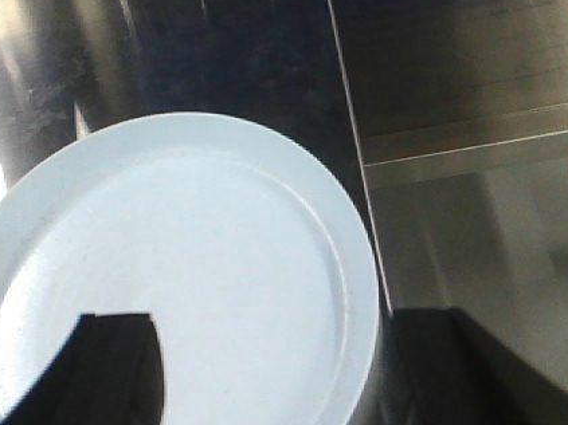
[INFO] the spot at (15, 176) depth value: 13.4 inches
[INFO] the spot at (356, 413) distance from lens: 10.2 inches
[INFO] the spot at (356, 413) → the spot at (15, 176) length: 8.2 inches
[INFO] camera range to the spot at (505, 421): 3.4 inches
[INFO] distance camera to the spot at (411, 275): 45.4 inches
